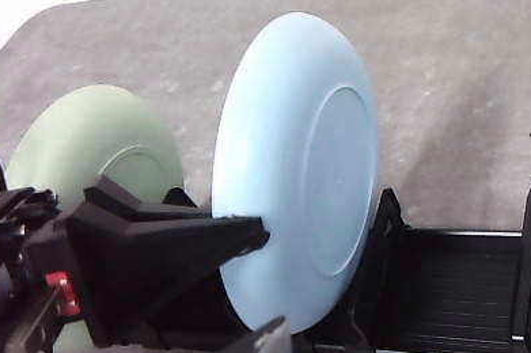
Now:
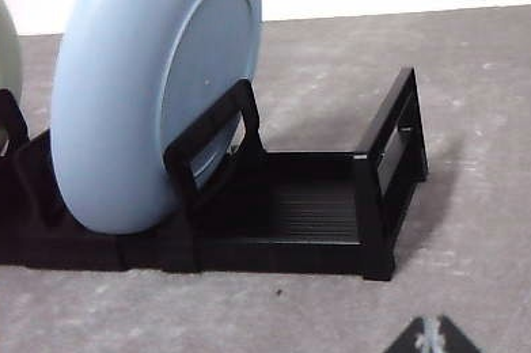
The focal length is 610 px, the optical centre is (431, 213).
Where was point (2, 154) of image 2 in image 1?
hidden
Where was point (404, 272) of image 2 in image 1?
out of view
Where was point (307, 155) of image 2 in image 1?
[446, 233]
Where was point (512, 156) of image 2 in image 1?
out of view
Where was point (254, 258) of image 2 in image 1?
out of view
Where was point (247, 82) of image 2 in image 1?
[389, 190]
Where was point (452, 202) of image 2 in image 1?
out of view
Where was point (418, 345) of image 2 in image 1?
on the gripper
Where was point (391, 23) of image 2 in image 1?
out of view
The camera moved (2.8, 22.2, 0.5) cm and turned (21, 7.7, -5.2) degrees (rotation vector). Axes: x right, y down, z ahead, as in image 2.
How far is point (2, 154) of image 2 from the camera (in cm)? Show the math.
Match in image 1: hidden, so can't triangulate
Depth ~ 45.7 cm
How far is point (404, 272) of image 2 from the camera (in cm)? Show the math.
Match in image 1: out of view, so can't triangulate
Depth ~ 34.1 cm
